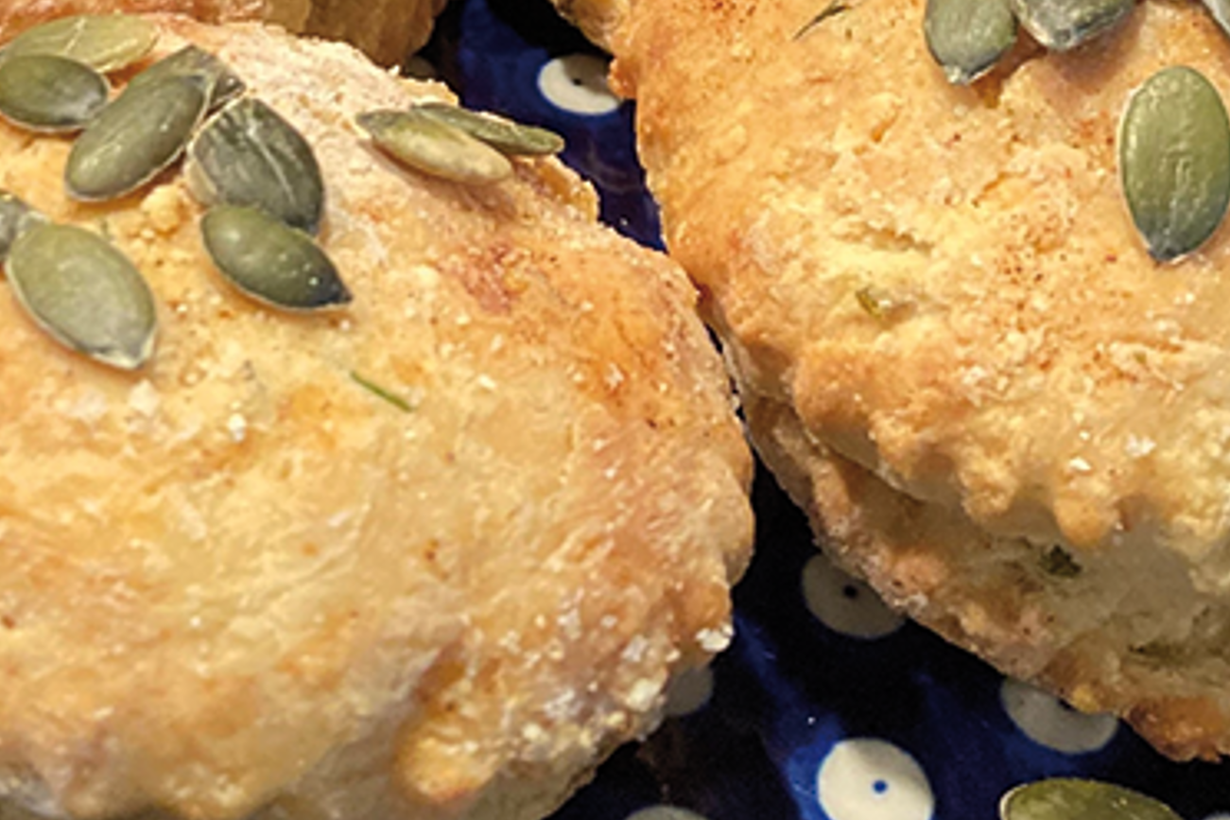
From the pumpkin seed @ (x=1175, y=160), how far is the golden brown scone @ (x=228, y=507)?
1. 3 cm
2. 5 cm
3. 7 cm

3. 7 cm

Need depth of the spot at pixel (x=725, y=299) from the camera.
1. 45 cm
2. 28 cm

2. 28 cm

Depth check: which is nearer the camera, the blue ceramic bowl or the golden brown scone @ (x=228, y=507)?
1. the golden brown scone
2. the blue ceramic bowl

1. the golden brown scone

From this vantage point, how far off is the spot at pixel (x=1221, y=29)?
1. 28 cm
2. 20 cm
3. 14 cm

1. 28 cm

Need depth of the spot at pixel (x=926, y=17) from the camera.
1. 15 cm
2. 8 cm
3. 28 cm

3. 28 cm

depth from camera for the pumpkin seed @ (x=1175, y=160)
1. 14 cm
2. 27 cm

2. 27 cm

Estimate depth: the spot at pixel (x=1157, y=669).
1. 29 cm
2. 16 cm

1. 29 cm

